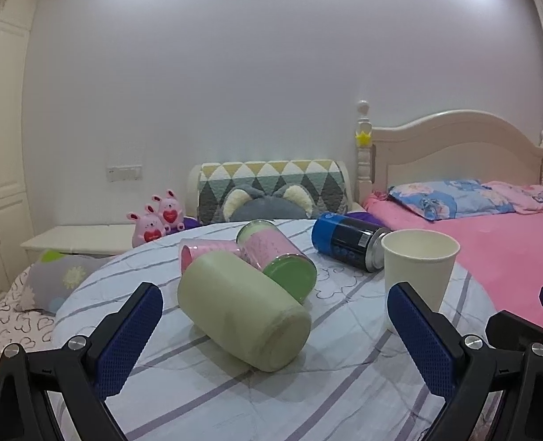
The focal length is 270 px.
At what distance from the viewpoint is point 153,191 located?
4.516ft

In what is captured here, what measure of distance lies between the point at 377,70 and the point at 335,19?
0.35 m

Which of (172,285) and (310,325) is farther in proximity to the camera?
(172,285)

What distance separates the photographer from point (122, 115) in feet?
4.07

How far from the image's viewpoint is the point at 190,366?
19.6cm

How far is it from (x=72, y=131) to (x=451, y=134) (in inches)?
88.18

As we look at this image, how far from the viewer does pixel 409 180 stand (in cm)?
134.0

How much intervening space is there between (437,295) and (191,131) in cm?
132.1

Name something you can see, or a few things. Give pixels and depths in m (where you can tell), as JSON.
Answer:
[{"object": "nightstand", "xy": [80, 238], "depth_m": 1.228}, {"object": "pink-and-green can", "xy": [277, 264], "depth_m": 0.271}, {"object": "blue can", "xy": [348, 240], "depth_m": 0.360}, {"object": "pink cup", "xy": [207, 246]}, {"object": "pale green cup", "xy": [242, 322], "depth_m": 0.187}]

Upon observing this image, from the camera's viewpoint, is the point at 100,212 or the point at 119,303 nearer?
the point at 119,303

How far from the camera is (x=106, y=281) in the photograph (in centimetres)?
32.6

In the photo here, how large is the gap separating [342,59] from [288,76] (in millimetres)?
302

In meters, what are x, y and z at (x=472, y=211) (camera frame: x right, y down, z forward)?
(0.925, -0.027, 1.007)

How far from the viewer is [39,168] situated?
51.51 inches

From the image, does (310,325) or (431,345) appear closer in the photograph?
(431,345)

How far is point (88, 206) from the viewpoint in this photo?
139.5 centimetres

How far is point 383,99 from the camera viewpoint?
48.99 inches

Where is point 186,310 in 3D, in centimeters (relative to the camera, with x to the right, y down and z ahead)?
(-7.5, 8.1, 22.6)
